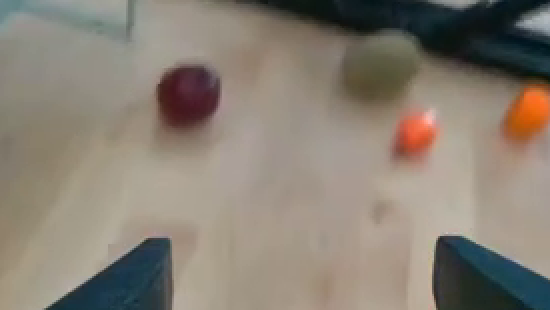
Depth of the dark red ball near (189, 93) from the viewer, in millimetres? 460 mm from the camera.
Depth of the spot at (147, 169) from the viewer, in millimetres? 446 mm from the camera.
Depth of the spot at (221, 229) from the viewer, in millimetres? 422 mm from the camera.
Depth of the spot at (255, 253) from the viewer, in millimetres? 415 mm from the camera.
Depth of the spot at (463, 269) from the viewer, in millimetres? 96 mm from the camera.
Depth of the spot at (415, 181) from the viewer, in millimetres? 492 mm from the camera.
